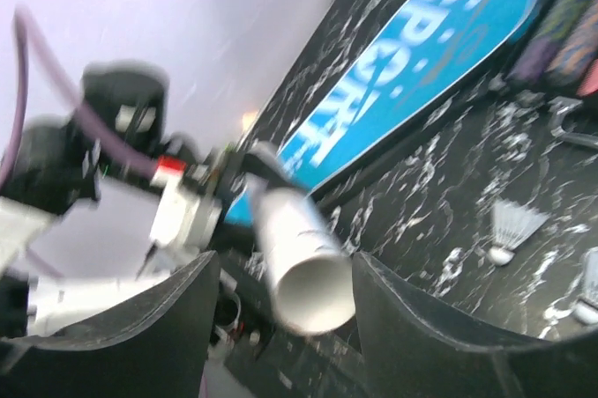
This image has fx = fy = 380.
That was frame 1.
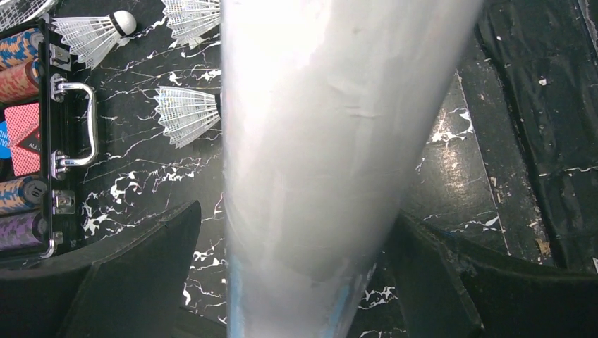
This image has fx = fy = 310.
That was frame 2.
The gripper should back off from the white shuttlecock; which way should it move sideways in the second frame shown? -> right
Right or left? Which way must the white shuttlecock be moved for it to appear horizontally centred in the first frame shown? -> left
